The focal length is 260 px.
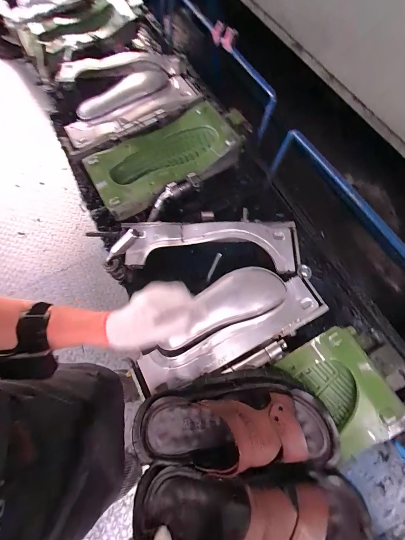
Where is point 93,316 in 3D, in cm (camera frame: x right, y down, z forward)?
(-15.7, 6.6, 38.3)

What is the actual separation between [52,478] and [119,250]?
37.4 cm

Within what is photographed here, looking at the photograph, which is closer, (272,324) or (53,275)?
(272,324)

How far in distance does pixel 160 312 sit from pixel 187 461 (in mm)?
222

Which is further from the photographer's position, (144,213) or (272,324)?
(144,213)

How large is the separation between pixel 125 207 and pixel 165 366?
344mm

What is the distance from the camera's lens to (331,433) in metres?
0.39

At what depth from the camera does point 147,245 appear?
552 millimetres

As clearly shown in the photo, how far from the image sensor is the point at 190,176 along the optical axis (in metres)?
0.57

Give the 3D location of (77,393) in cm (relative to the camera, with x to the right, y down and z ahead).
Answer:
(-26.2, 26.0, 56.5)

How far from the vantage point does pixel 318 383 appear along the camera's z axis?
46.6cm

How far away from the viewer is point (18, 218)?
4.746ft

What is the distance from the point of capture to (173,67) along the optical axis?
69.5cm

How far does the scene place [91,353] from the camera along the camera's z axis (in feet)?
4.03

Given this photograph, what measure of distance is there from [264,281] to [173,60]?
66.3 centimetres

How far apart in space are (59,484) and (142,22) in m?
1.21

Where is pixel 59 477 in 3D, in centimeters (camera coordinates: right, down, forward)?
(-22.3, 32.3, 42.3)

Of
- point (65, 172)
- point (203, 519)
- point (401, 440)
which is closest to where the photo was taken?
point (203, 519)

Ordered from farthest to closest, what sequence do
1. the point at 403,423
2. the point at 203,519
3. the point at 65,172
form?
the point at 65,172 → the point at 403,423 → the point at 203,519

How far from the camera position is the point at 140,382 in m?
0.47

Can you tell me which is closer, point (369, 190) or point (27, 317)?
point (27, 317)

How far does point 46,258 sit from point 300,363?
1.34 m

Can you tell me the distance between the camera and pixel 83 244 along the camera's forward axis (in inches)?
54.40
